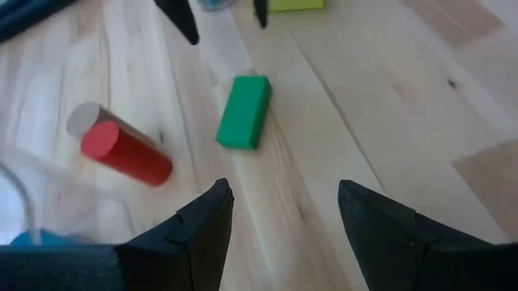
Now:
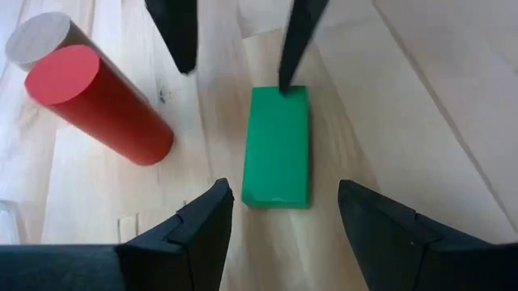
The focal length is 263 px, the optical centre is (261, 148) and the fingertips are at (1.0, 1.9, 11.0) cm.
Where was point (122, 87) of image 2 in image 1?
[135, 140]
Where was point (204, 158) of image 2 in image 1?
[192, 176]
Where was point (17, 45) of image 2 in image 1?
[70, 123]
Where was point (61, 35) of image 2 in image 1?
[95, 115]
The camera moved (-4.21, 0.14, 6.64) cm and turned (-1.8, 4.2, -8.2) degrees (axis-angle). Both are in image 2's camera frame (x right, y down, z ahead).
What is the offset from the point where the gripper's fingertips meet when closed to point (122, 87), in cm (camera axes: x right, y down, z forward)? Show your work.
In image 1: (135, 140)
Lens distortion: small
Corrected for the turn = (135, 140) rotated by (1.8, -4.2, 8.2) degrees = (113, 111)
Parallax in y = 111 - 87 = 24 px
Pixels from centre = 111 - 148 = -37 px
Depth = (focal length * move down - pixels from centre * move ahead) / parallax = (263 * 0.14 - (-37) * 6.64) / 24 = (36.82 - (-245.68)) / 24 = 282.5 / 24 = 11.8 cm
Right of the camera = (x - centre x) * depth / focal length = (122 - 261) * 11.8 / 263 = -6.2 cm
Down from the camera = (y - centre y) * depth / focal length = (87 - 148) * 11.8 / 263 = -2.7 cm
From the fingertips = (right, down, depth) - fingertips = (-6.2, -2.7, 11.8) - (1.0, 1.9, 11.0) = (-7.2, -4.6, 0.8) cm
Is that point where the fingertips would close? no
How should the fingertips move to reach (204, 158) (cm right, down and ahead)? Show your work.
In image 1: (192, 176)
Lens distortion: small
Corrected for the turn = (192, 176) rotated by (1.8, -4.2, 8.2) degrees = (168, 157)
Parallax in x = 168 - 204 = -36 px
Pixels from centre = 168 - 261 = -93 px
Depth = (focal length * move right - pixels from centre * move ahead) / parallax = (263 * (-4.21) - (-93) * 6.64) / (-36) = (-1107.23 - (-617.52)) / (-36) = -489.71 / (-36) = 13.6 cm
Right of the camera = (x - centre x) * depth / focal length = (204 - 261) * 13.6 / 263 = -2.9 cm
Down from the camera = (y - centre y) * depth / focal length = (158 - 148) * 13.6 / 263 = 0.5 cm
From the fingertips = (right, down, depth) - fingertips = (-2.9, 0.5, 13.6) - (1.0, 1.9, 11.0) = (-3.9, -1.4, 2.6) cm
Is that point where the fingertips would close? no
